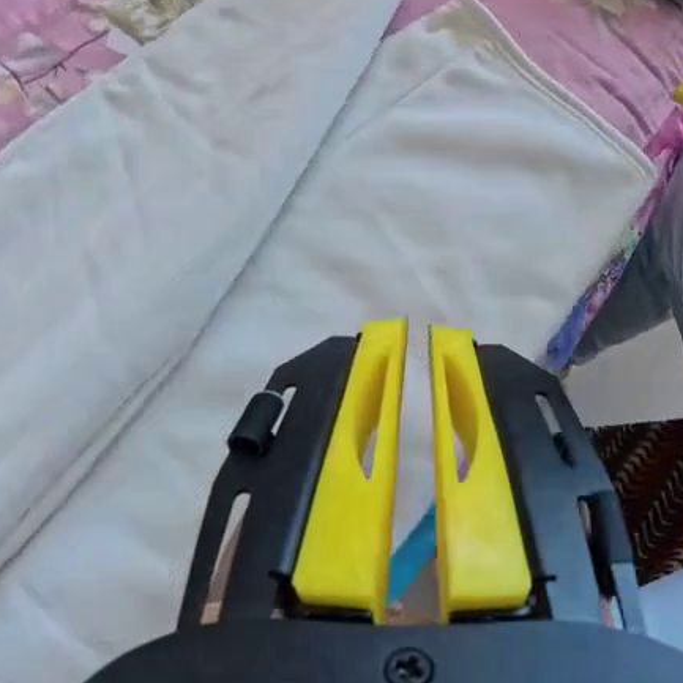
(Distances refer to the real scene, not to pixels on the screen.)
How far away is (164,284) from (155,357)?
0.045 meters

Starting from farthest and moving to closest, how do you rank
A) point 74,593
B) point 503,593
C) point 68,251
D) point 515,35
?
1. point 515,35
2. point 68,251
3. point 74,593
4. point 503,593

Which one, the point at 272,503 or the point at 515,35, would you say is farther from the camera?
the point at 515,35

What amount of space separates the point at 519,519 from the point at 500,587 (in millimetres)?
14

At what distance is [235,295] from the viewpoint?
10.29 inches

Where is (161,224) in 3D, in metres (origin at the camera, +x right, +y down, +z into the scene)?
(-0.116, -0.072, 0.268)

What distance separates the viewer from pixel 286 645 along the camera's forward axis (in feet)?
0.170

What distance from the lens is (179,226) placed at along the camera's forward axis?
269 millimetres

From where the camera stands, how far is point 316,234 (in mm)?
274

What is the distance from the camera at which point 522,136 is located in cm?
30.0

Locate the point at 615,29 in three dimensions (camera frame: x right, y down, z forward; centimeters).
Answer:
(30.9, -37.5, 37.6)

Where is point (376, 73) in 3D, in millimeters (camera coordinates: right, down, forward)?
(20, -203, 302)

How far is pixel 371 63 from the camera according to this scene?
306mm

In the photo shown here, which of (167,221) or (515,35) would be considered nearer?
(167,221)

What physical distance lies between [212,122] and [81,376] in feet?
0.618

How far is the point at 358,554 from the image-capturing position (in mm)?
68

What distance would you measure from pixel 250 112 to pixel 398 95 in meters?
0.109

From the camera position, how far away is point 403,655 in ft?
0.163

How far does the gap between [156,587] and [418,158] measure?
311 millimetres

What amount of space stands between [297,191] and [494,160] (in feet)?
0.473

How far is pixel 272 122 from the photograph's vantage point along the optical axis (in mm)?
289

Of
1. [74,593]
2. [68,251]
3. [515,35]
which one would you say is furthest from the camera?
[515,35]

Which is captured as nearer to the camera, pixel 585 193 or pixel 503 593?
pixel 503 593
